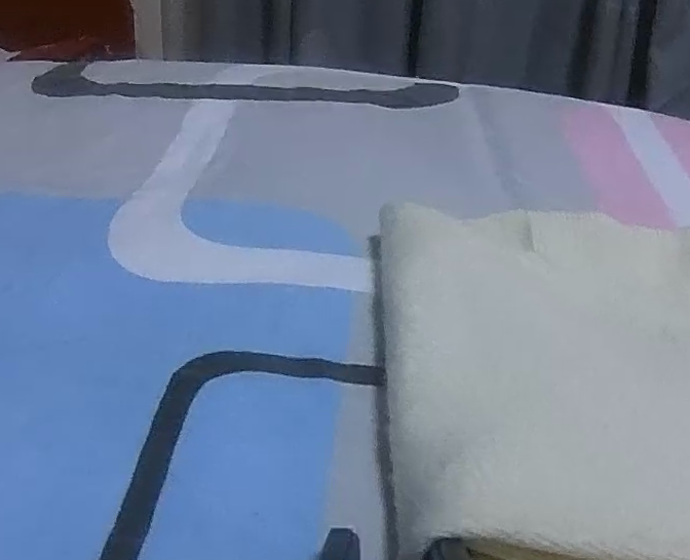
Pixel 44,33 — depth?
About 48.8 inches
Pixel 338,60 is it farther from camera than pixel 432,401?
Yes
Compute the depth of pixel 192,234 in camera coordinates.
About 11.0 inches
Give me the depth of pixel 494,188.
About 12.6 inches
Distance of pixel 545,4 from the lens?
About 45.5 inches
